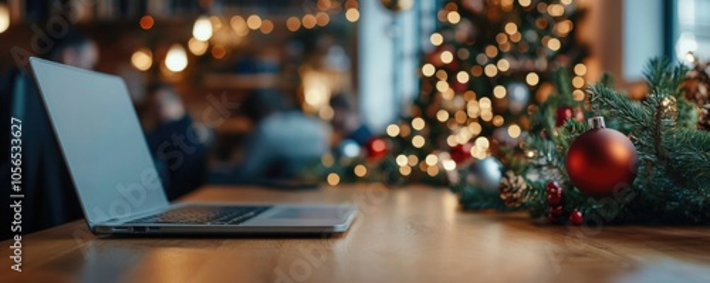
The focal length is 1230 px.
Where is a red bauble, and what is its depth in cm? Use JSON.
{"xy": [601, 161], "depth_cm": 113.2}
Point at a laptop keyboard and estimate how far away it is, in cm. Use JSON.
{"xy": [205, 215], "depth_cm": 125.3}
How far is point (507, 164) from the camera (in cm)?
134.2
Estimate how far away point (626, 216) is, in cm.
122.3
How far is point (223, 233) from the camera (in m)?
1.139
